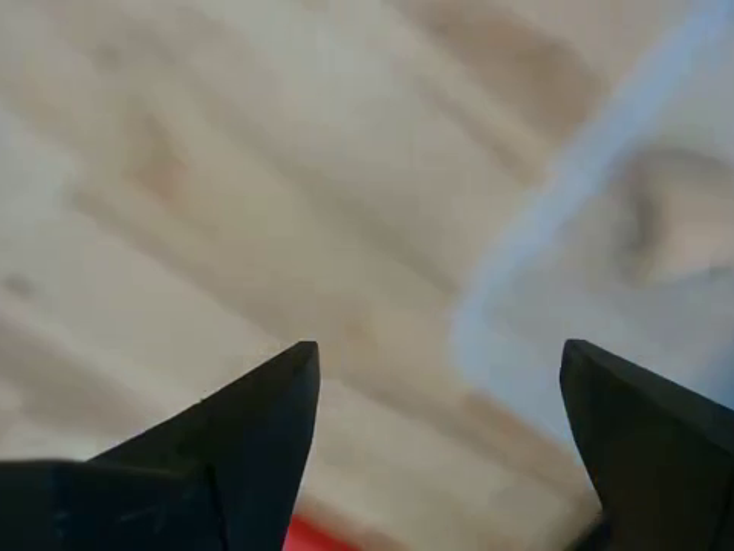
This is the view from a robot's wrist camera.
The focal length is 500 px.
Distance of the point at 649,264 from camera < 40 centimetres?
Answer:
yes
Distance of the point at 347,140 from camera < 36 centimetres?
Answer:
yes
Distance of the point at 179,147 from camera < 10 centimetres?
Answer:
no
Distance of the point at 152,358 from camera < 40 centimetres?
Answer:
yes
